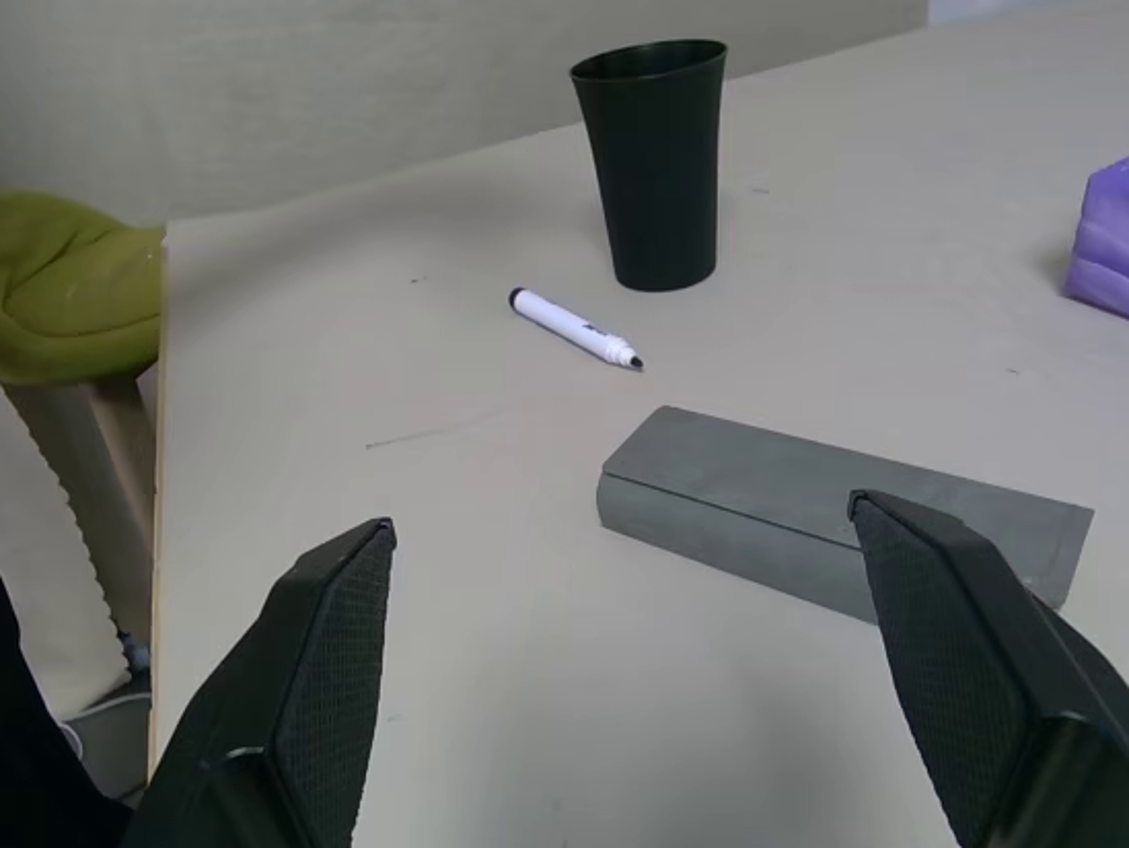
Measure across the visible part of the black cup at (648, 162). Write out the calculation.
Real span ≈ 13.1 cm
Edges: (648, 44), (648, 289)
Span in the image = 289 - 44 = 245 px
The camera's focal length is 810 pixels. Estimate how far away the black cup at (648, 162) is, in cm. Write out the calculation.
Depth = focal length * real span / span in the image = 810 * 13.1 / 245 = 43.3 cm
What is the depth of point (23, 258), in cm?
91.9
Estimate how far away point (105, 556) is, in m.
1.157
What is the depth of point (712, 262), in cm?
47.7
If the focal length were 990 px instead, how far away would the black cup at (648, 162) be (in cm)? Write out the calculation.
Depth = focal length * real span / span in the image = 990 * 13.1 / 245 = 52.9 cm
